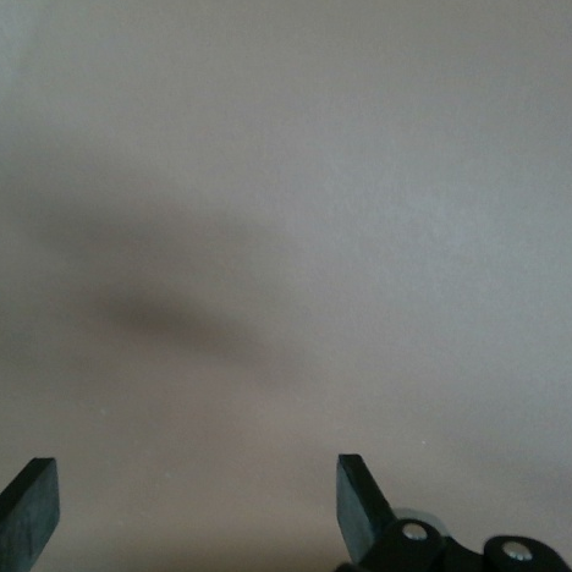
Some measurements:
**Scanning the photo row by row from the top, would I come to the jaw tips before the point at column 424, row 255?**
No.

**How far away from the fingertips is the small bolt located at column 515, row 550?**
0.097 m.

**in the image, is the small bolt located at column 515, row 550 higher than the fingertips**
No.

